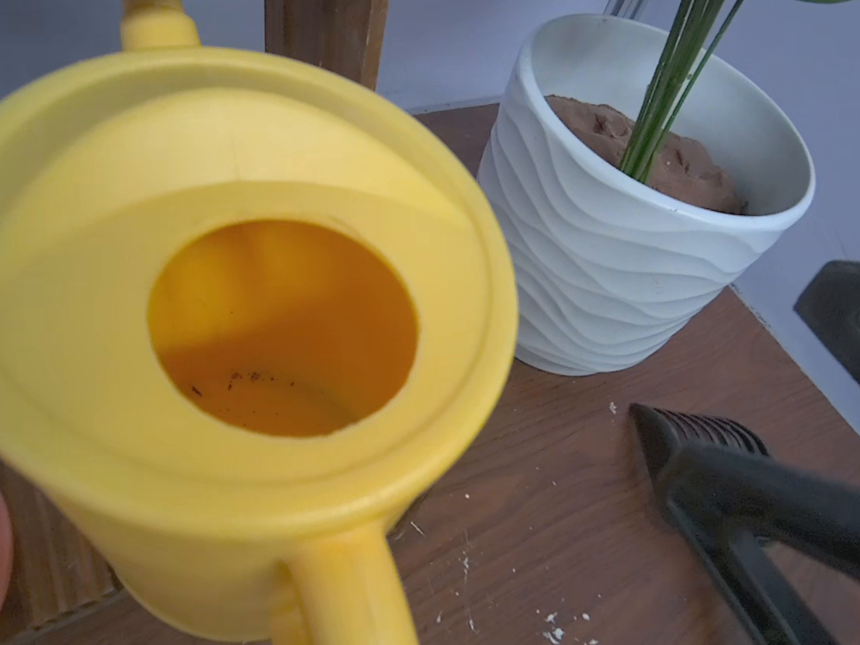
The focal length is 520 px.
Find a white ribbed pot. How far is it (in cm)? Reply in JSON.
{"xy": [622, 258], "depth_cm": 31.3}
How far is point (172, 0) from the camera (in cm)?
12.9
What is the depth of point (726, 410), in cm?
47.5
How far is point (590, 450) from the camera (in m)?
0.432
